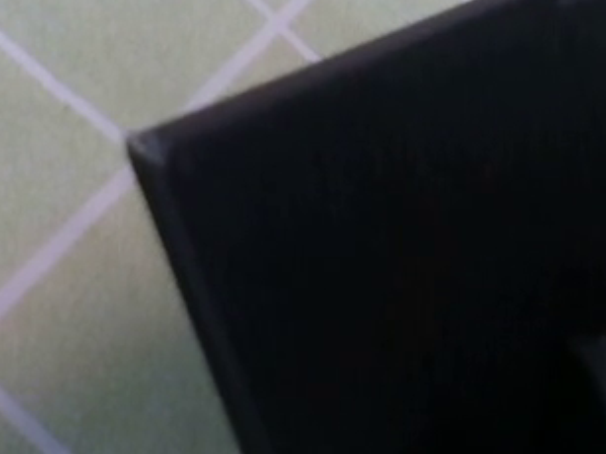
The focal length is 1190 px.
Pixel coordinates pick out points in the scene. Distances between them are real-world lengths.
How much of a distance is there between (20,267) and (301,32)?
3.17 inches

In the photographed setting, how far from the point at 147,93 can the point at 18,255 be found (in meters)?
0.041

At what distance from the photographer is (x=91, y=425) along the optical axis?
0.154 metres

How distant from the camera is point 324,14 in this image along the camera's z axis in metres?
0.224

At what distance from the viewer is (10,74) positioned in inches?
6.96

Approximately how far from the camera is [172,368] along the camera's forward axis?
0.542 feet

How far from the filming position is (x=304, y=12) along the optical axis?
0.725ft

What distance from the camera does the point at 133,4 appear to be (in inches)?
7.82

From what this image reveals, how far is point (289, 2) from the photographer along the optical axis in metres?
0.220

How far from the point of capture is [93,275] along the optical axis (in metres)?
0.166

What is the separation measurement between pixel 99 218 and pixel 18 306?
2.1 centimetres

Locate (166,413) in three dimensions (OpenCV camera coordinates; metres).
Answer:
(-0.018, 0.025, 0.161)

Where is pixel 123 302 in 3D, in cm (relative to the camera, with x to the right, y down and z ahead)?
(-2.5, 1.1, 16.6)

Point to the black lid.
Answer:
(480, 261)
